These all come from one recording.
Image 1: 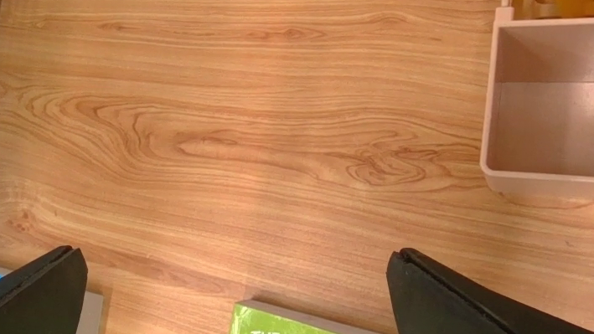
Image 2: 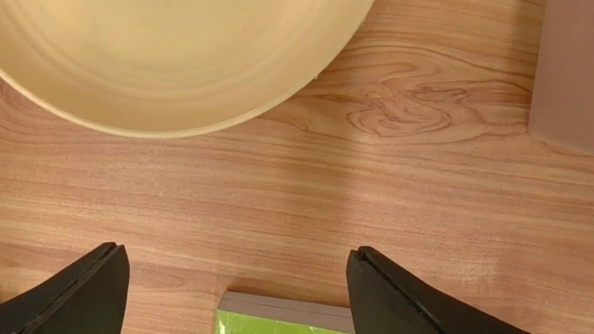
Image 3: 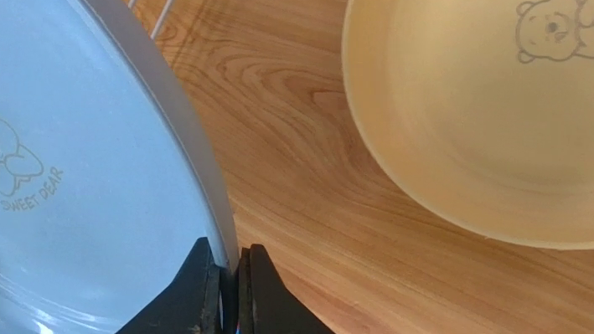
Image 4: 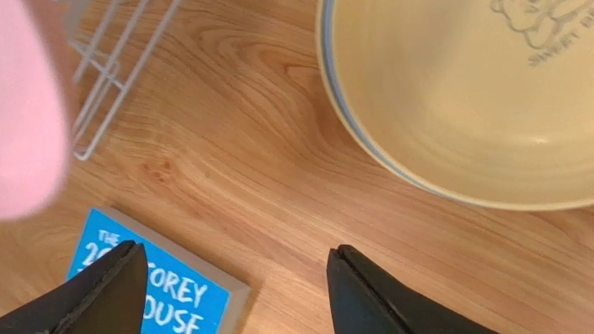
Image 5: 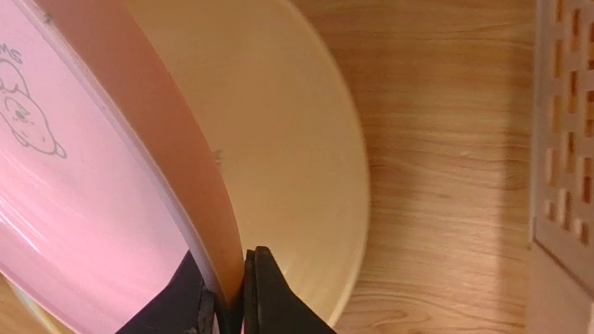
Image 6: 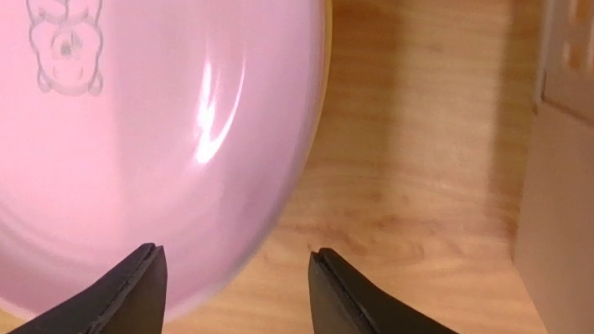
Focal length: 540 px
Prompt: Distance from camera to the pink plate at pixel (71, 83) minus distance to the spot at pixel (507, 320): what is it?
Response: -31 mm

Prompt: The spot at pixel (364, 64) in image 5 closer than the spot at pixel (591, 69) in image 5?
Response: no

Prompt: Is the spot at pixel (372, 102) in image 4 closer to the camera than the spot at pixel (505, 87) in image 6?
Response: no

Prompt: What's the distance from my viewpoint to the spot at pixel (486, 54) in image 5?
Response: 244 mm

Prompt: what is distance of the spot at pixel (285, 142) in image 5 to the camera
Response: 254 mm

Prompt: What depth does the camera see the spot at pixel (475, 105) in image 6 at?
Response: 205 mm

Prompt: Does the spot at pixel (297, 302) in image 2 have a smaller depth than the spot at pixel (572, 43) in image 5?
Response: no

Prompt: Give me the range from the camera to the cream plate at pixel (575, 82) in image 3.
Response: 263 mm

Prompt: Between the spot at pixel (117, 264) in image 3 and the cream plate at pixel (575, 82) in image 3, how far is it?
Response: 218 mm

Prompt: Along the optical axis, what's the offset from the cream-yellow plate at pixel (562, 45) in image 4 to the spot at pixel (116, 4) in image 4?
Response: 131 mm

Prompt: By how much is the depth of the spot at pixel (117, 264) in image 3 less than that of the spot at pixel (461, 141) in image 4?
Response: 125 mm

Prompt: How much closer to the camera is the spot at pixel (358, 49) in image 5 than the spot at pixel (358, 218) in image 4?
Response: 75 mm

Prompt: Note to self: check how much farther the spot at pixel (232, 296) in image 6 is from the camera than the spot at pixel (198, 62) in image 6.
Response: 60 mm

